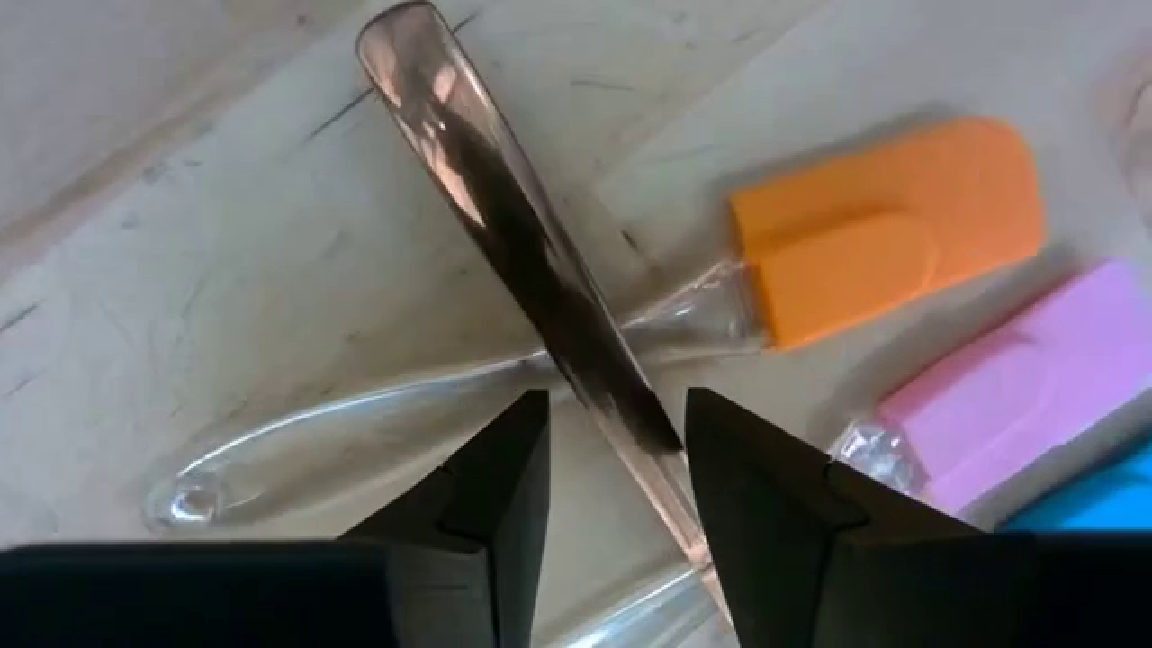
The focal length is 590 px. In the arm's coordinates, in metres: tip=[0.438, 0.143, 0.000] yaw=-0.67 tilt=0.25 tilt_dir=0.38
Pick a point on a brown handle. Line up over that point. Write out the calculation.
Brown handle: pixel (603, 389)
Going straight down, the gripper lands at: (627, 416)
Offset right in the image ≈ -0.005 m
Offset up in the image ≈ 0.006 m
Image right, in the arm's axes = (cos(yaw), sin(yaw)) = (cos(-0.67), sin(-0.67)) = (0.784, -0.621)
Image up, in the arm's axes = (-sin(yaw), cos(yaw)) = (0.621, 0.784)
Move = offset right * image right + offset up * image up = -0.005 * (0.784, -0.621) + 0.006 * (0.621, 0.784) = (0.000, 0.008) m
New position = tip + move = (0.438, 0.143) + (0.000, 0.008) = (0.438, 0.151) m
Length of the move = sqrt(0.000^2 + 0.008^2) = 0.008 m
Lined up before moving (within 0.02 m)? 0.008 < 0.02, so yes
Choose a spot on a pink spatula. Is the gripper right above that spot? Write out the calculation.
Pink spatula: pixel (1008, 377)
Going straight down, the gripper lands at: (627, 416)
Offset right in the image ≈ 0.082 m
Offset up in the image ≈ 0.005 m
Image right, in the arm's axes = (cos(yaw), sin(yaw)) = (cos(-0.67), sin(-0.67)) = (0.784, -0.621)
Image up, in the arm's axes = (-sin(yaw), cos(yaw)) = (0.621, 0.784)
Move = offset right * image right + offset up * image up = 0.082 * (0.784, -0.621) + 0.005 * (0.621, 0.784) = (0.067, -0.047) m
New position = tip + move = (0.438, 0.143) + (0.067, -0.047) = (0.505, 0.096) m
Length of the move = sqrt(0.067^2 + (-0.047)^2) = 0.082 m
Lined up (within 0.02 m)? 0.082 >= 0.02, so no
